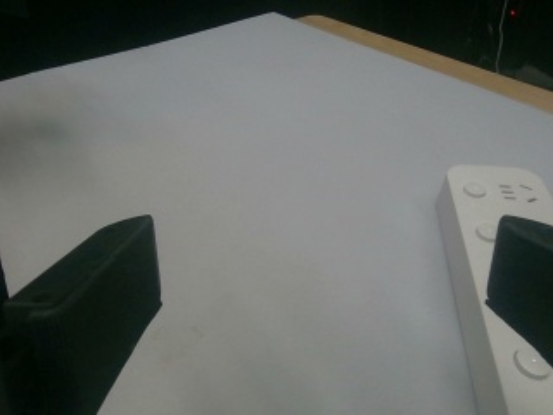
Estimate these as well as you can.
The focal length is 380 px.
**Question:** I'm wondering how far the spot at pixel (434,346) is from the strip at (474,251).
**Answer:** It comes to 2.4 inches.

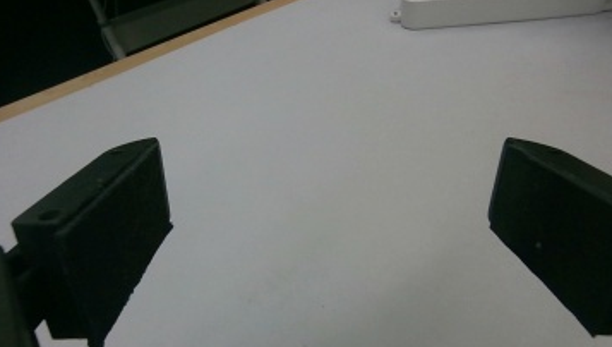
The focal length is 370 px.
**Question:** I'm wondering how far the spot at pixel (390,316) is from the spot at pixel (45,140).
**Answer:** It comes to 14.4 inches.

